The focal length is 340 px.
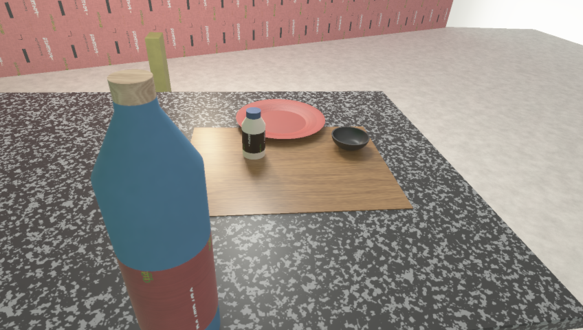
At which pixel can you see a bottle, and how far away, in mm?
(156, 210), 261 mm

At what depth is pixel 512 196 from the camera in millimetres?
1731

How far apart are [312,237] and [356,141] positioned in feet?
1.073

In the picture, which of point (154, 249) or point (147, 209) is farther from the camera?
point (154, 249)

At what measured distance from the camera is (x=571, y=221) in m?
1.597

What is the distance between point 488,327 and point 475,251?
13.3 cm

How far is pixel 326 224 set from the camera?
57.8 cm

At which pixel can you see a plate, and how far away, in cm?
(286, 118), 88.5 cm

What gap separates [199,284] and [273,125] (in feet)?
1.840

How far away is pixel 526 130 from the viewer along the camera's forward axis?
236.0 cm

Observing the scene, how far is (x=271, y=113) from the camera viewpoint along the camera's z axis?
0.904 m

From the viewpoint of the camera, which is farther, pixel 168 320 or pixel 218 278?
pixel 218 278

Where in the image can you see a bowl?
[350, 137]

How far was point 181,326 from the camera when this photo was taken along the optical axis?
1.139 feet

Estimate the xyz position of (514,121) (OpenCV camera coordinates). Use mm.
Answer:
(1605, -314, 2480)

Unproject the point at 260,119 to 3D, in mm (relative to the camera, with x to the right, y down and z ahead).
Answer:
(-63, -92, 692)

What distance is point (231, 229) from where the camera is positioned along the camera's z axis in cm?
55.6

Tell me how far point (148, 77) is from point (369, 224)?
0.443 meters

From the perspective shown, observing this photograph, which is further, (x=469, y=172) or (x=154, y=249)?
(x=469, y=172)

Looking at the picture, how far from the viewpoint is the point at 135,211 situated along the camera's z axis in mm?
257
